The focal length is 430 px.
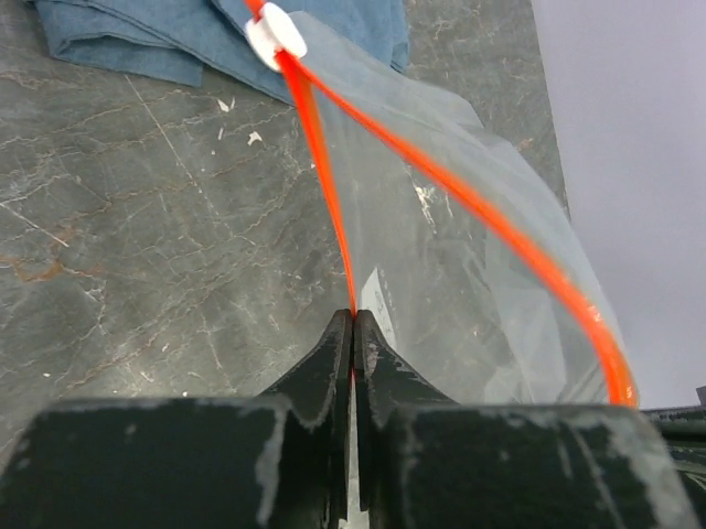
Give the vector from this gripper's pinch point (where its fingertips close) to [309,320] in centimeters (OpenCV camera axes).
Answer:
(-3.1, 1.8, 13.4)

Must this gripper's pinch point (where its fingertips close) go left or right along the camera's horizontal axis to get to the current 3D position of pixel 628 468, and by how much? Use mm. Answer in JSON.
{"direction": "right", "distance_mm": 22}

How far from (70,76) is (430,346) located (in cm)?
31.7

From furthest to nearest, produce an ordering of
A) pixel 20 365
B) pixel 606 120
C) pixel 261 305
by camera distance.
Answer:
pixel 606 120, pixel 261 305, pixel 20 365

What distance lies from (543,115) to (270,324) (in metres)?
0.504

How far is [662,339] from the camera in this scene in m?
0.612

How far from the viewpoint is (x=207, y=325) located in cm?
23.5

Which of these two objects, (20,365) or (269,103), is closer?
(20,365)

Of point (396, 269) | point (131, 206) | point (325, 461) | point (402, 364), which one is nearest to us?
point (325, 461)

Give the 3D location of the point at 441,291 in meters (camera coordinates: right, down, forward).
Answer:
(0.078, 0.026, 0.410)

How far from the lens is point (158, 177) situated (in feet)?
0.732

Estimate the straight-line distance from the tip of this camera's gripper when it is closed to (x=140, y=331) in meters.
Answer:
0.124

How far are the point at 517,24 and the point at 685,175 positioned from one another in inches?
11.43

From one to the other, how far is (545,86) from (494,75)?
0.494ft

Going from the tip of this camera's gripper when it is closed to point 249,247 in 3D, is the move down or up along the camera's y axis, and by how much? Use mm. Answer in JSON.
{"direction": "up", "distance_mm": 29}

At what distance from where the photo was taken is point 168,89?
230mm

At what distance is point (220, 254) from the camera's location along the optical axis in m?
0.244

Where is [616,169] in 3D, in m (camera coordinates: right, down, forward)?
(0.358, -0.132, 0.596)

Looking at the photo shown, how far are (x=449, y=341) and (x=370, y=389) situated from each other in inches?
13.10

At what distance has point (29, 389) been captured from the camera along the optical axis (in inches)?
7.06

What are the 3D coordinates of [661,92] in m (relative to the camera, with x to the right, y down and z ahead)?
(0.385, -0.220, 0.544)

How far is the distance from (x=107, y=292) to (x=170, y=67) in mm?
121

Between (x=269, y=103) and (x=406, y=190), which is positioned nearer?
(x=269, y=103)

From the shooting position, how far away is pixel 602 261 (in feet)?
2.083

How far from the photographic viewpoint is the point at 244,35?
23.9 cm

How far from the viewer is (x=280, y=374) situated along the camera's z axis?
0.265 metres

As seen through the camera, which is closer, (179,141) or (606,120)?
(179,141)
